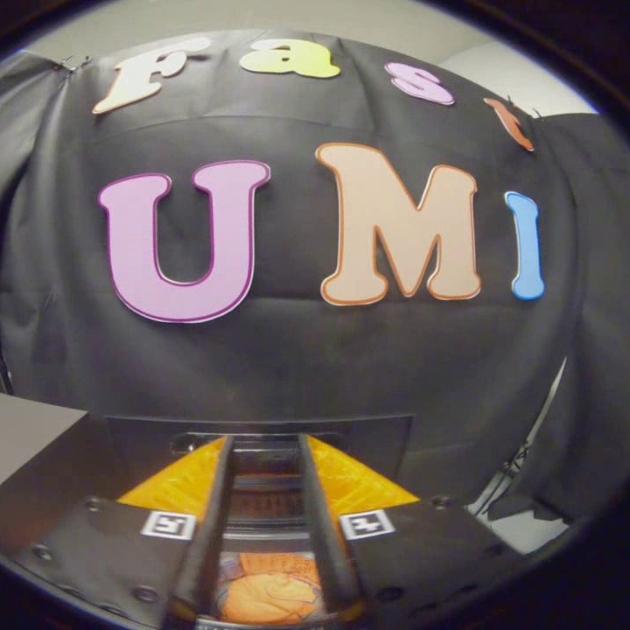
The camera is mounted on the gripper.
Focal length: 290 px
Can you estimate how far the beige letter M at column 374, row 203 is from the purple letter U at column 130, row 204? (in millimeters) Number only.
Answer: 394
